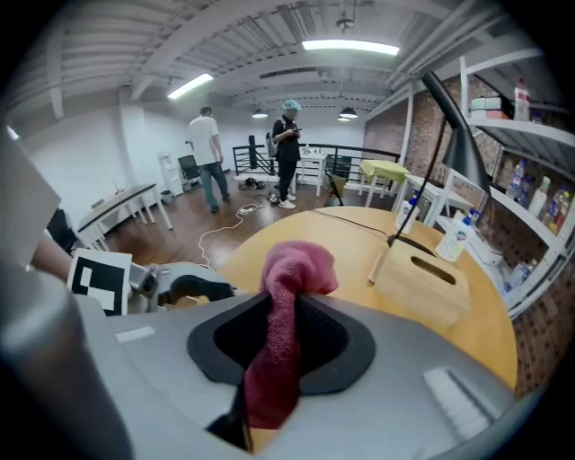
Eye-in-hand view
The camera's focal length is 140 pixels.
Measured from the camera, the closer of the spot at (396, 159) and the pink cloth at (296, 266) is the pink cloth at (296, 266).
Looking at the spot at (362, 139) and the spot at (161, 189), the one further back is the spot at (362, 139).
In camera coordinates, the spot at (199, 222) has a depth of 2.02 m.
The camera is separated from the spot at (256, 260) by 0.36 m.
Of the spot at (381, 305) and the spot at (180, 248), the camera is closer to the spot at (381, 305).
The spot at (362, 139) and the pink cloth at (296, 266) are 5.49 m apart.
